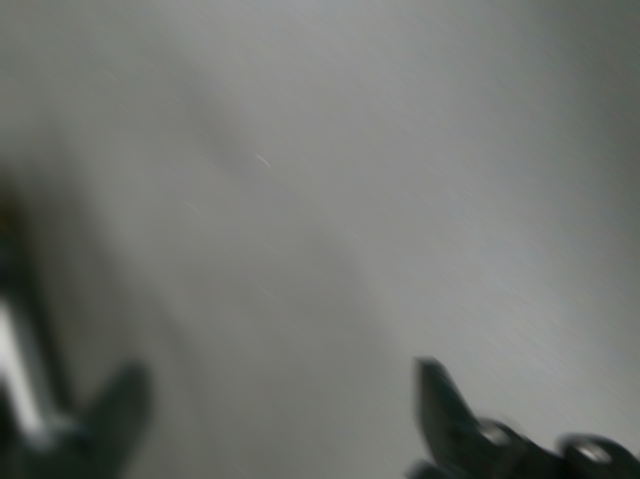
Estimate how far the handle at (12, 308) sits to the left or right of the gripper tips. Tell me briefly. It comes to 4.7 in to the left.
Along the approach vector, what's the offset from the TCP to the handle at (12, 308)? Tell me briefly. About 1.2 in, forward only.
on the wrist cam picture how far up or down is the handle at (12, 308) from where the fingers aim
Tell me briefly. Target offset 0.8 in up.
